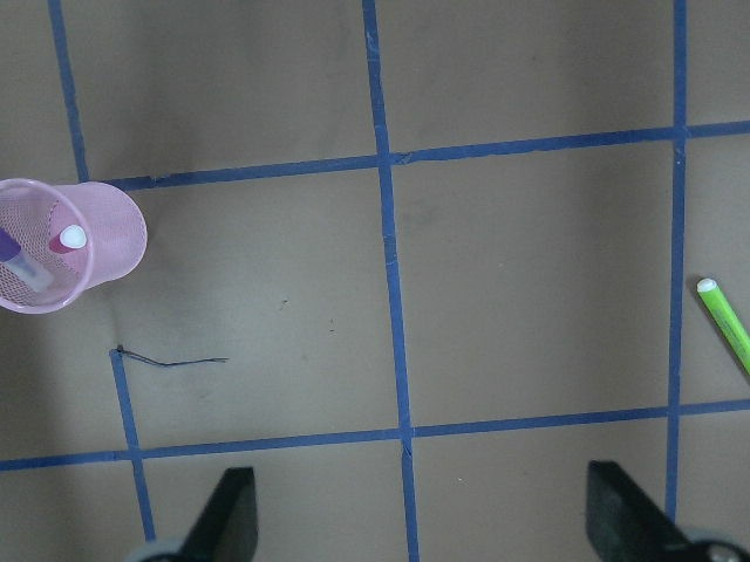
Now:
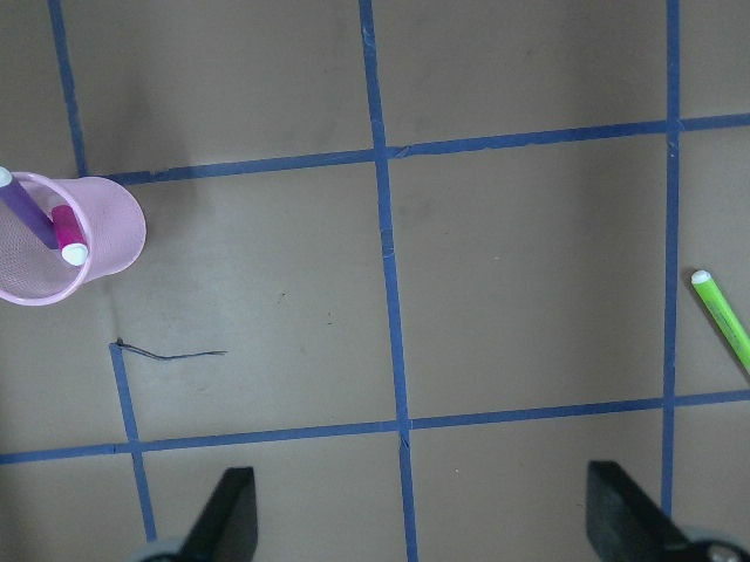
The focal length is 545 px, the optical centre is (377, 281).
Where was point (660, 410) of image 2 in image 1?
[665, 419]
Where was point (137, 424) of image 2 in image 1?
[137, 431]
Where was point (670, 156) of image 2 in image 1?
[677, 163]
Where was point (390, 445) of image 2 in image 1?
[393, 453]
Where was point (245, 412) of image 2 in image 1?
[246, 420]
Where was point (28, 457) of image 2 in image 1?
[28, 464]
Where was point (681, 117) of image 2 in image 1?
[688, 124]
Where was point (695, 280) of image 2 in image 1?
[701, 288]
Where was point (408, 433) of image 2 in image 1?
[410, 442]
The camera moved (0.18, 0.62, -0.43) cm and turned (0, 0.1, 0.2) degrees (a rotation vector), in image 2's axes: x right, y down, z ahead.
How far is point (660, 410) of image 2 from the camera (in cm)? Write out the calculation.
Match in image 1: (665, 419)
Lens distortion: small
Corrected for the turn = (665, 419) rotated by (0, -0.1, -0.2) degrees = (664, 418)
Disparity in y = 418 - 410 = 8 px, too small to triangulate
Estimated depth ≈ 48.5 cm
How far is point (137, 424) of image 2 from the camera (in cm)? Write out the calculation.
Match in image 1: (137, 431)
Lens distortion: small
Corrected for the turn = (137, 431) rotated by (0, -0.1, -0.2) degrees = (136, 432)
Disparity in y = 432 - 424 = 8 px, too small to triangulate
Estimated depth ≈ 49.3 cm
